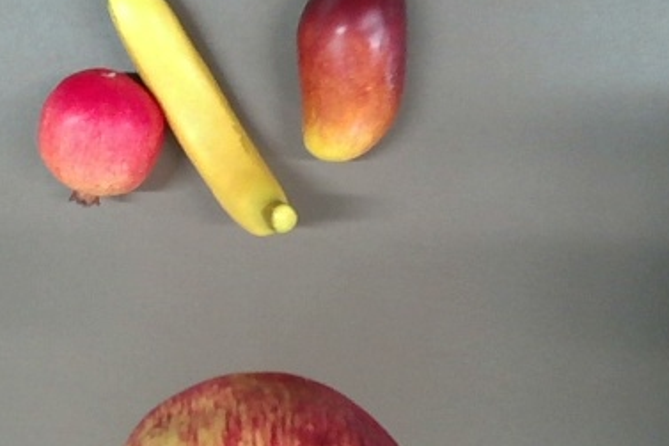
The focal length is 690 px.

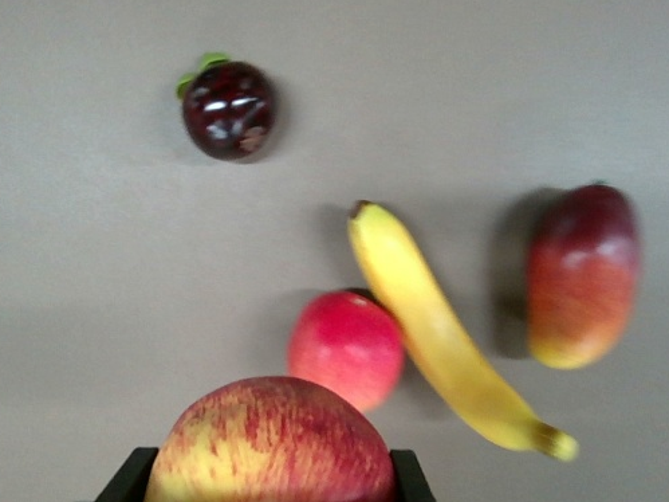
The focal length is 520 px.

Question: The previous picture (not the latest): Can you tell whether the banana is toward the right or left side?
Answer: left

